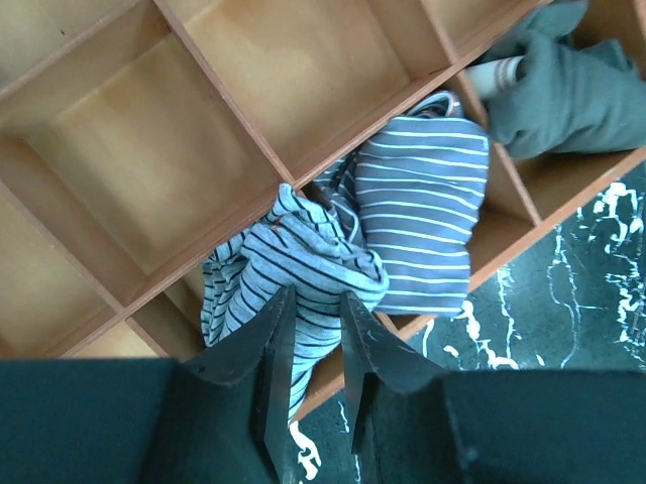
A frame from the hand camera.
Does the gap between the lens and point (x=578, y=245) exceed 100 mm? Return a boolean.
true
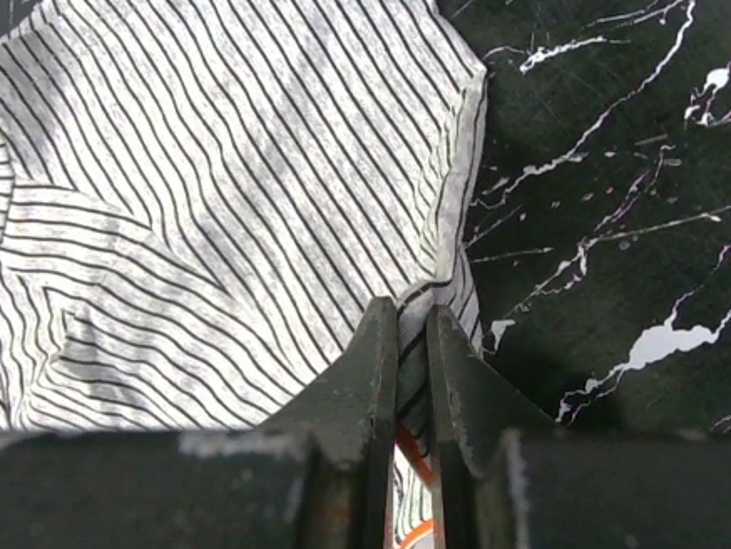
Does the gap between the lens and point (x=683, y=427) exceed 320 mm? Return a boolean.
false
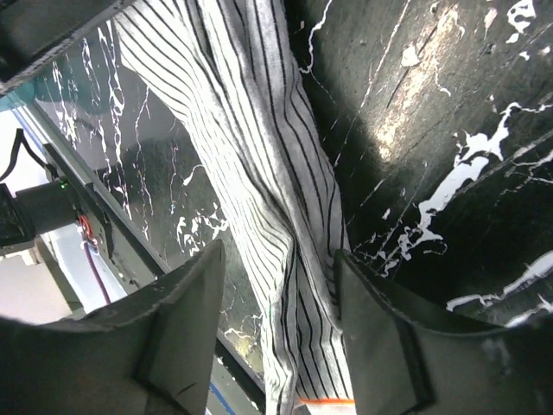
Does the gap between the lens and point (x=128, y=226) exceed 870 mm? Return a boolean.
false
